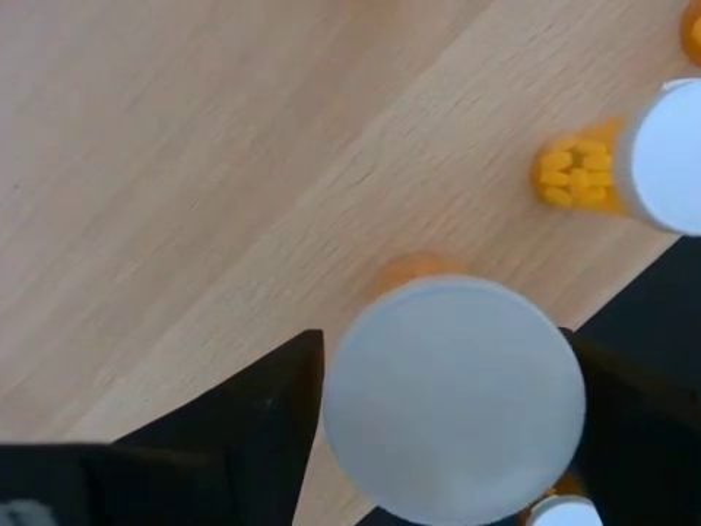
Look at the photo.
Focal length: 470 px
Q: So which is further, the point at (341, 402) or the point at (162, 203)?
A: the point at (162, 203)
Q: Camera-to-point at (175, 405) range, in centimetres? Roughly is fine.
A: 15 centimetres
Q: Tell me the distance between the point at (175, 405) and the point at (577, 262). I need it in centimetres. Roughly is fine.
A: 13 centimetres
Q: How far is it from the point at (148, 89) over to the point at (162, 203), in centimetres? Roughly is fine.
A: 3 centimetres
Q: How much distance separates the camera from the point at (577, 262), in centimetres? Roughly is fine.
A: 14 centimetres
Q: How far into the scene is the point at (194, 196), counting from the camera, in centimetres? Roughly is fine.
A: 14 centimetres
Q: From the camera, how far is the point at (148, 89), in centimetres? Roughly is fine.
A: 14 centimetres
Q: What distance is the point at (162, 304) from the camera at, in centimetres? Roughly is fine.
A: 15 centimetres
